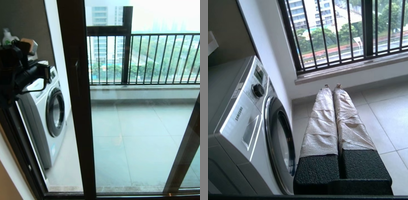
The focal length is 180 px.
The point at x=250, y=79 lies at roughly 736 mm from the camera.
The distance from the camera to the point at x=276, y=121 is 825 mm.
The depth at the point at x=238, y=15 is 805 mm.
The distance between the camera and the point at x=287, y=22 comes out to 1527 mm.
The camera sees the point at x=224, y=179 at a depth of 539 mm.
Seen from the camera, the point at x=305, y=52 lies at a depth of 1705 mm.
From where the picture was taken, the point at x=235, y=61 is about 885 mm away.
